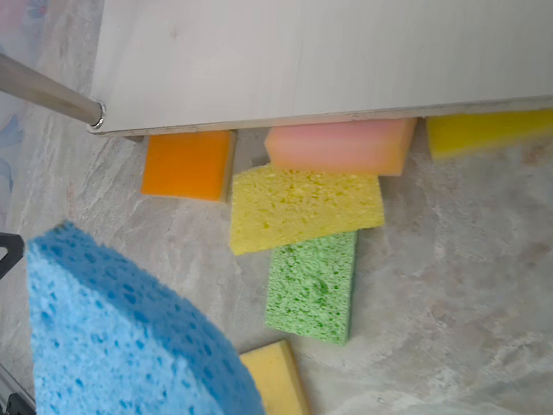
[request] Does this frame include the sponge? Format: JSON
[reply] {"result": true}
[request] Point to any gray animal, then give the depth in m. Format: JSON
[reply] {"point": null, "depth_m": null}
